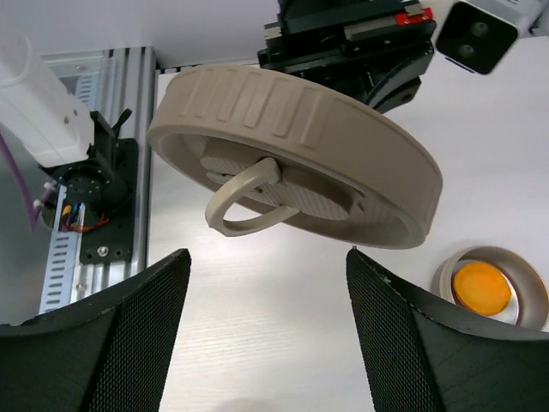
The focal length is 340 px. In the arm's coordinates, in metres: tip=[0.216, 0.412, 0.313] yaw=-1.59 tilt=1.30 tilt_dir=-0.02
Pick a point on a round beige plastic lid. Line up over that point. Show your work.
Round beige plastic lid: at (294, 150)
Going straight down, the gripper lands at: (271, 323)
Offset right in the image ≈ 0.009 m
Offset up in the image ≈ 0.006 m
Image right, in the arm's axes = (cos(yaw), sin(yaw)) = (cos(-1.59), sin(-1.59)) = (-0.019, -1.000)
Image up, in the arm's axes = (-sin(yaw), cos(yaw)) = (1.000, -0.019)
Move = offset right × image right + offset up × image up = 0.009 × (-0.019, -1.000) + 0.006 × (1.000, -0.019) = (0.006, -0.009) m
Target = tip + move = (0.216, 0.412) + (0.006, -0.009) = (0.222, 0.403) m
Distance to move = √(0.006² + (-0.009)²) = 0.011 m
Lined up before moving (within 0.02 m)? 0.011 < 0.02, so yes
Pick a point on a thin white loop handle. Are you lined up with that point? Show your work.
Thin white loop handle: at (263, 172)
Going straight down, the gripper lands at: (271, 323)
Offset right in the image ≈ 0.001 m
Offset up in the image ≈ 0.015 m
Image right, in the arm's axes = (cos(yaw), sin(yaw)) = (cos(-1.59), sin(-1.59)) = (-0.019, -1.000)
Image up, in the arm's axes = (-sin(yaw), cos(yaw)) = (1.000, -0.019)
Move = offset right × image right + offset up × image up = 0.001 × (-0.019, -1.000) + 0.015 × (1.000, -0.019) = (0.015, -0.001) m
Target = tip + move = (0.216, 0.412) + (0.015, -0.001) = (0.231, 0.411) m
Distance to move = √(0.015² + (-0.001)²) = 0.015 m
Lined up (within 0.02 m)? 0.015 < 0.02, so yes
